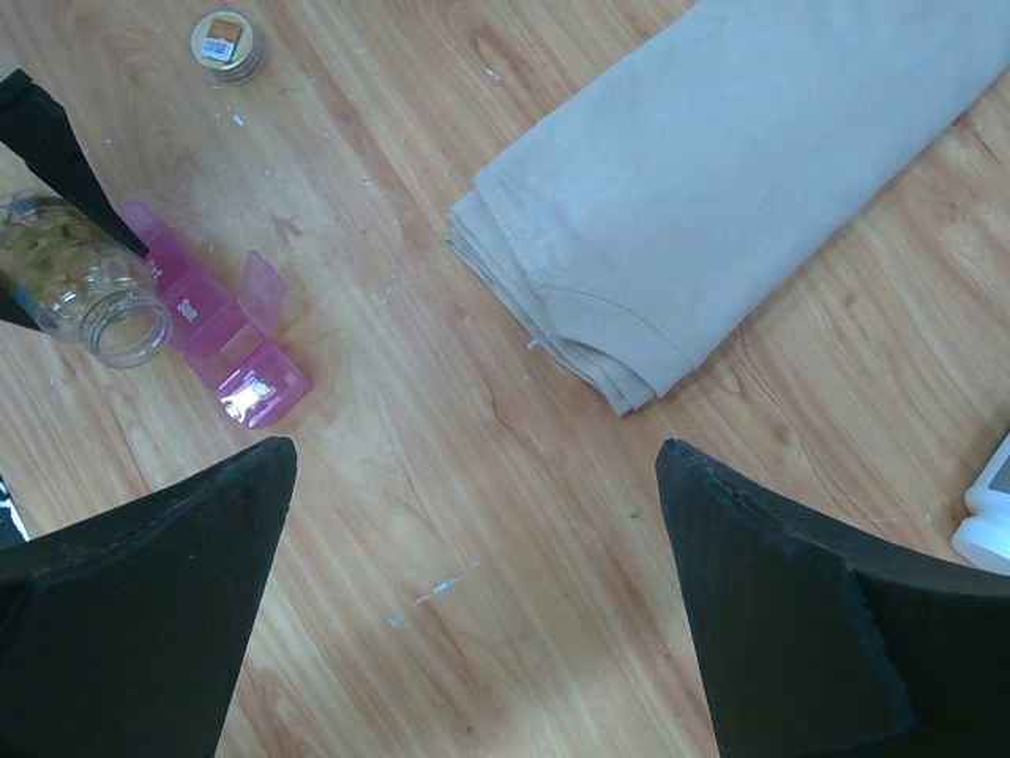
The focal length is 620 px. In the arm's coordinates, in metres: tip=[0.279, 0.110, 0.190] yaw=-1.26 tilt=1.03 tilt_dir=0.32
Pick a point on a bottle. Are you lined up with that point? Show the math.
Bottle: at (82, 285)
Going straight down, the gripper lands at: (492, 467)
Error right in the image ≈ -0.176 m
Error up in the image ≈ 0.077 m
Image right, in the arm's axes = (cos(yaw), sin(yaw)) = (cos(-1.26), sin(-1.26)) = (0.306, -0.952)
Image up, in the arm's axes = (-sin(yaw), cos(yaw)) = (0.952, 0.306)
Move = error right × image right + error up × image up = -0.176 × (0.306, -0.952) + 0.077 × (0.952, 0.306) = (0.019, 0.191) m
New position = tip + move = (0.279, 0.110) + (0.019, 0.191) = (0.298, 0.301) m
Length of the move = √(0.019² + 0.191²) = 0.192 m
Lined up (within 0.02 m)? 0.192 ≥ 0.02, so no
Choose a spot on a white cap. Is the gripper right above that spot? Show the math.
White cap: at (980, 540)
Going straight down, the gripper lands at: (492, 467)
Error right in the image ≈ 0.230 m
Error up in the image ≈ -0.035 m
Image right, in the arm's axes = (cos(yaw), sin(yaw)) = (cos(-1.26), sin(-1.26)) = (0.306, -0.952)
Image up, in the arm's axes = (-sin(yaw), cos(yaw)) = (0.952, 0.306)
Move = error right × image right + error up × image up = 0.230 × (0.306, -0.952) + (-0.035) × (0.952, 0.306) = (0.037, -0.230) m
New position = tip + move = (0.279, 0.110) + (0.037, -0.230) = (0.316, -0.120) m
Length of the move = √(0.037² + (-0.230)²) = 0.233 m
Lined up (within 0.02 m)? 0.233 ≥ 0.02, so no
